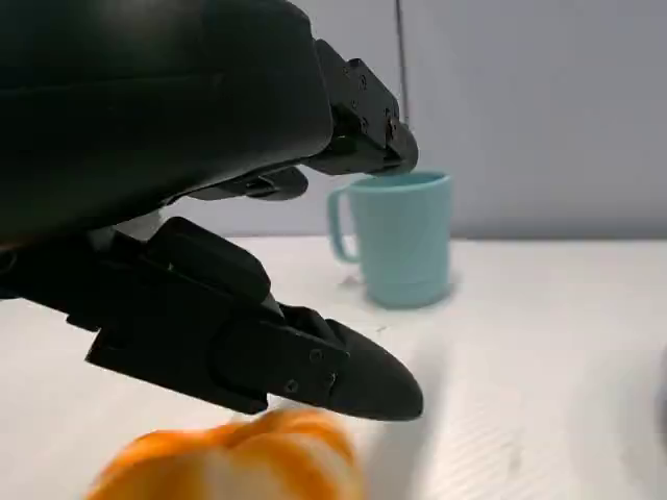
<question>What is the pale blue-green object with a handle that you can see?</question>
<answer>A mug</answer>
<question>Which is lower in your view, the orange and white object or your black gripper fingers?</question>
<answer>The orange and white object</answer>
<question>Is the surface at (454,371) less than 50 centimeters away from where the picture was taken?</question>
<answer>Yes</answer>
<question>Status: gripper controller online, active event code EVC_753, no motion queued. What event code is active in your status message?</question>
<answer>The active event code is EVC_753.</answer>
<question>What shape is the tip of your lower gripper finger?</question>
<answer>It is rounded and tapers toward the end.</answer>
